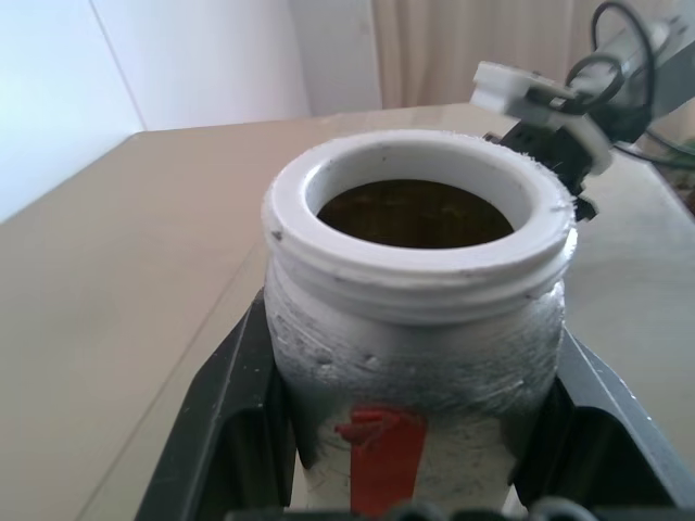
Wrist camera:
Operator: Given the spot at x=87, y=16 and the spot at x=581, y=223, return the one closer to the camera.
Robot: the spot at x=581, y=223
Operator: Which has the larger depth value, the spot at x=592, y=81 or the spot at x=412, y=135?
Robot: the spot at x=592, y=81
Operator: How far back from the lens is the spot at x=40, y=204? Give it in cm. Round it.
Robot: 62 centimetres
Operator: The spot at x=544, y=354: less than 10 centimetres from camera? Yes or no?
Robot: yes
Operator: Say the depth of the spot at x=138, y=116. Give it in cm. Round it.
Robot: 78 centimetres
